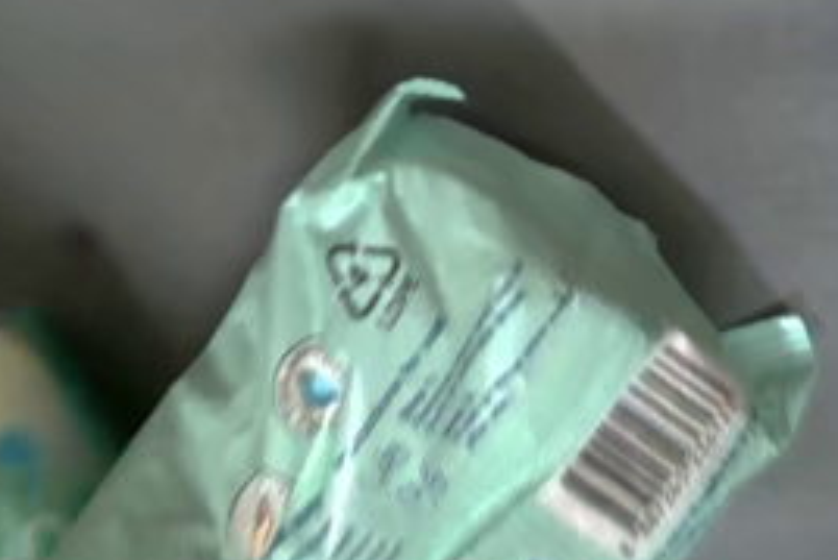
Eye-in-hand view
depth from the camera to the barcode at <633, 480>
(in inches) approx. 5.0 in
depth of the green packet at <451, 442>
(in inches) approx. 5.0 in
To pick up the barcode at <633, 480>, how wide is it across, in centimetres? approx. 1.5 cm
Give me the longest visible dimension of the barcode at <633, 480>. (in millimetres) approx. 27 mm
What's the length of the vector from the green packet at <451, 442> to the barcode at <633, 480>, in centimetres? approx. 2.4 cm
